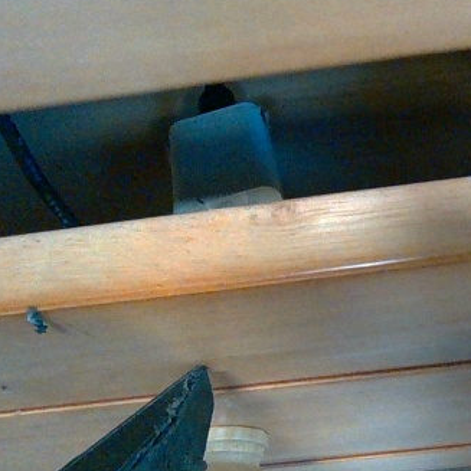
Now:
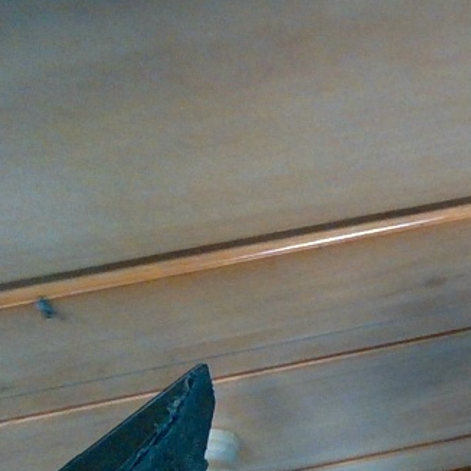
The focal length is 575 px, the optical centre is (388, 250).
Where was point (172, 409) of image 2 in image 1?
on the gripper
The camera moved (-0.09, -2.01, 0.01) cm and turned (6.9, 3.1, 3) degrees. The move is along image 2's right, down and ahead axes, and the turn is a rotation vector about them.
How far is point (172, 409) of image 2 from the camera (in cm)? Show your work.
Match in image 1: it moves with the camera, so can't triangulate
Estimated depth ≈ 8.5 cm
